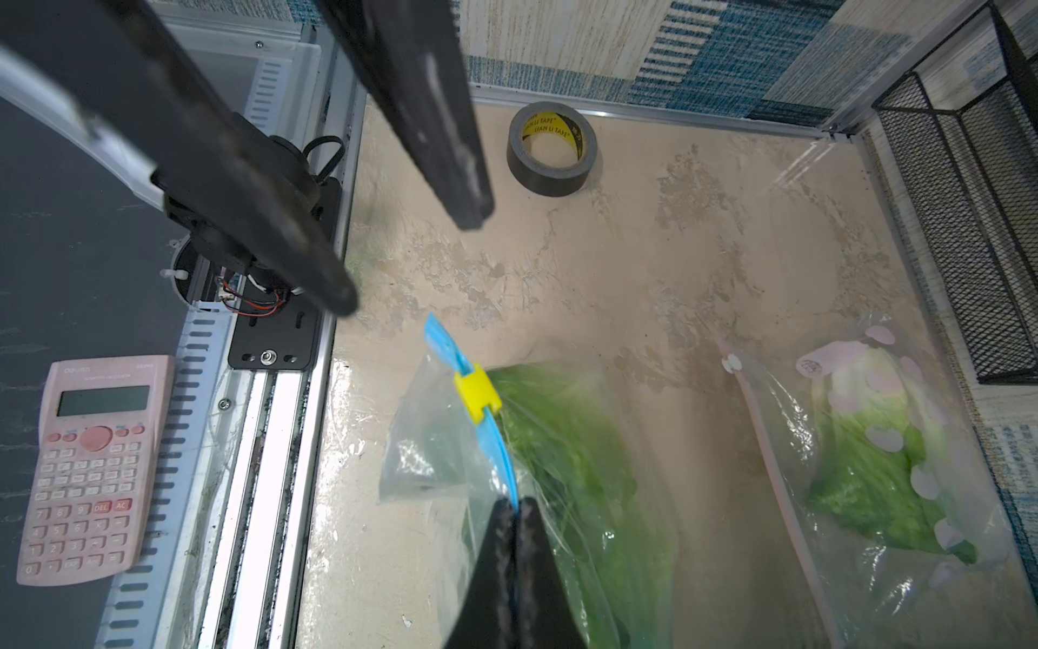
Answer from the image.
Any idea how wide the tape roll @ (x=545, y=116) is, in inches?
4.1

